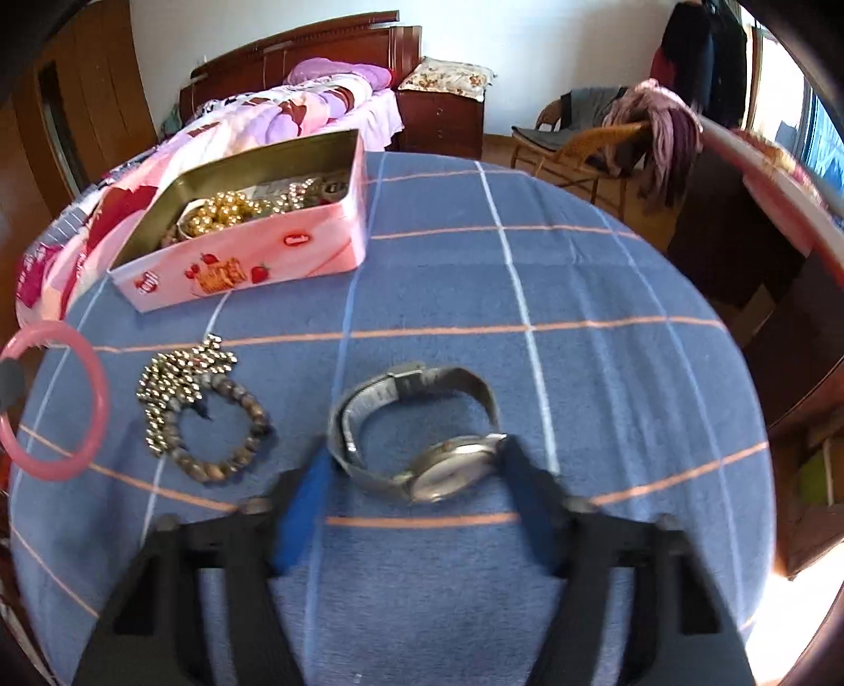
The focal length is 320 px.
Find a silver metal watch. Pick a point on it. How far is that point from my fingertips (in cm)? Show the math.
Where the fingertips would meet: at (414, 449), depth ≈ 12.9 cm
Silver metal watch: at (449, 465), depth ≈ 10.1 cm
Forward = object depth - fingertip depth = 10.1 - 12.9 = -2.8 cm
Right of the fingertips ≈ 1.1 cm
Down from the fingertips ≈ -0.2 cm
Distance = √(forward² + right² + down²) = √((-2.8)² + 1.1² + (-0.2)²) = 3.0 cm
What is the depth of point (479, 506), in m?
0.11
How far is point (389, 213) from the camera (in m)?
0.23
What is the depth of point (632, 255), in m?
0.18
